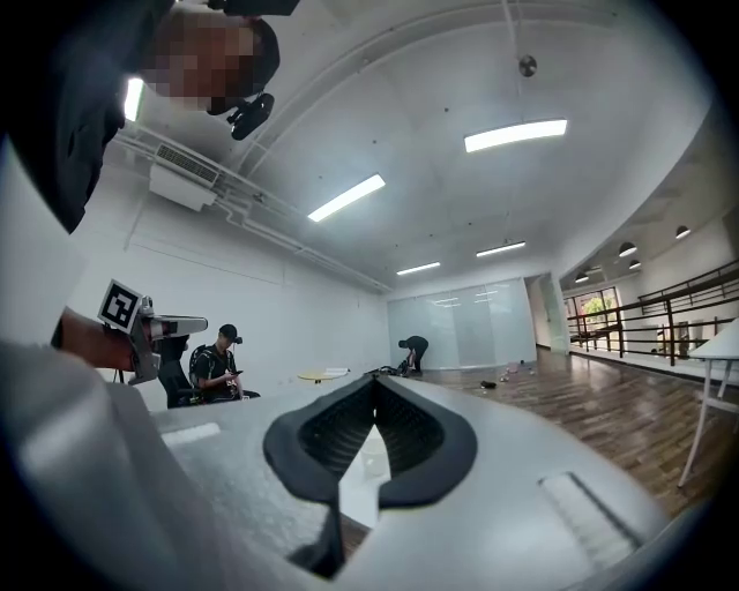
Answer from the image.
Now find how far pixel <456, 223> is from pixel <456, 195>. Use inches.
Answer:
36.4
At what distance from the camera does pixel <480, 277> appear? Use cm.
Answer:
434.2
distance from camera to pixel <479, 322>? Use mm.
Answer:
4184
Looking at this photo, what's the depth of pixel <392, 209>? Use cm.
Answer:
324.5
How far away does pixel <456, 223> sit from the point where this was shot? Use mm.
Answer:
3682
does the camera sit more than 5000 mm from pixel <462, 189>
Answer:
Nope
